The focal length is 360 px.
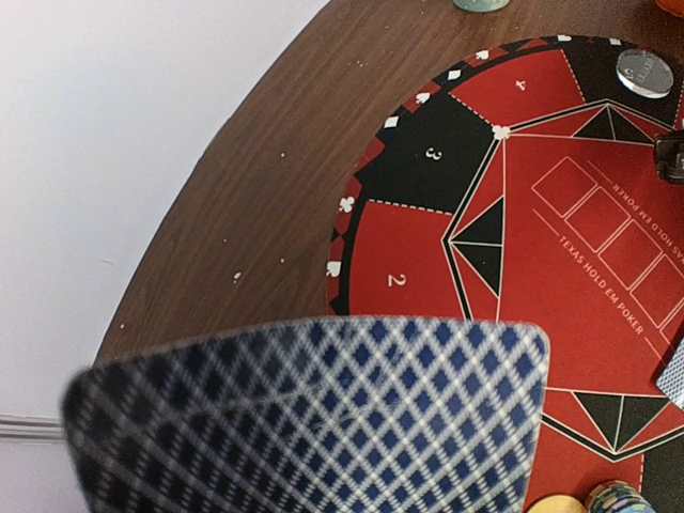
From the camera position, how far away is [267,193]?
0.365 metres

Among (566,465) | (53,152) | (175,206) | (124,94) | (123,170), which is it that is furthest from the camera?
(175,206)

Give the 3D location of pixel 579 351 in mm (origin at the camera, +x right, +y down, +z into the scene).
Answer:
(158, 58, 211)

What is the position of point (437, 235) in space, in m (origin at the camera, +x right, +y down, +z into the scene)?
(0.067, -0.024, 0.277)

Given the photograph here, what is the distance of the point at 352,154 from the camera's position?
1.102 ft

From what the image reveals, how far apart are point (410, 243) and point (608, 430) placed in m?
0.208

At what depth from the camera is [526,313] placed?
23.4 cm

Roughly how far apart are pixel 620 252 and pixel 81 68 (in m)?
0.532

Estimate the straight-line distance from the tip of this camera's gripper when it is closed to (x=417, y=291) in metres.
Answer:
0.187

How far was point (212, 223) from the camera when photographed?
38.7cm

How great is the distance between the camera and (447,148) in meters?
0.296

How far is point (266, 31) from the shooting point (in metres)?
0.416

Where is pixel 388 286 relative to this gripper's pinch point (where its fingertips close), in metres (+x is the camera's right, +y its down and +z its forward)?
(0.027, -0.036, 0.187)

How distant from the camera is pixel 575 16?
0.925 ft

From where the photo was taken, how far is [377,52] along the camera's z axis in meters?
0.368

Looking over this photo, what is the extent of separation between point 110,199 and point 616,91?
0.566 meters

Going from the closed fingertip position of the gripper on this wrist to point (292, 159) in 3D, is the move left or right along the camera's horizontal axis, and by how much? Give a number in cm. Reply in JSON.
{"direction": "left", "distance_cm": 6.4}

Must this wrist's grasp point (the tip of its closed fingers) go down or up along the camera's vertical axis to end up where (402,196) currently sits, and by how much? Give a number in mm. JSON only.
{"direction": "up", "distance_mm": 112}

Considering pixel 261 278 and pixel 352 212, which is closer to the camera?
pixel 352 212

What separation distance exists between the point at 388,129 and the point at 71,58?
35.0cm

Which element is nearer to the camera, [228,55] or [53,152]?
[53,152]

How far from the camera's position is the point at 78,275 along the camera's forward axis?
0.376 m

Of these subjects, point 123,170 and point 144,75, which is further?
point 123,170

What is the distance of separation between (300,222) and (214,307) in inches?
4.95

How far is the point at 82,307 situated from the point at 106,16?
367mm

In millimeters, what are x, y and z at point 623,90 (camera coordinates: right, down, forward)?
(253, -164, 241)

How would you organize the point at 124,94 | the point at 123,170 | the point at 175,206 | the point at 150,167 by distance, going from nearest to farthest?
the point at 124,94, the point at 123,170, the point at 150,167, the point at 175,206
